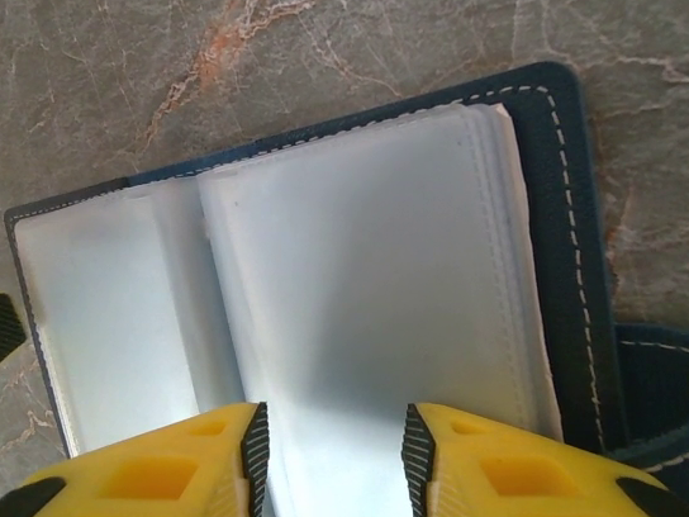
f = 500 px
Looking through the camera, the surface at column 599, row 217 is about 0.07 meters away.
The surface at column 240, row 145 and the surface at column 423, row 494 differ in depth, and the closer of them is the surface at column 423, row 494.
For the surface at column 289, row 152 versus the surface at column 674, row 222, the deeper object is the surface at column 289, row 152.
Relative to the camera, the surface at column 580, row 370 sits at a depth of 0.08 meters.
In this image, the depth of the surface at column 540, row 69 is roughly 0.07 meters.
